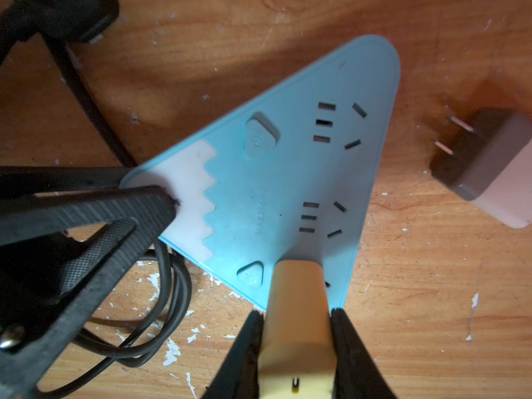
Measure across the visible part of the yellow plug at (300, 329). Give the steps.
True span ≈ 2.4 cm
Edge pixels: (262, 329), (331, 329)
Apparent span = 331 − 262 = 69 px
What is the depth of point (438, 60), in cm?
11.4
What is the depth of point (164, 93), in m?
0.13
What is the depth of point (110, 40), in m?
0.13
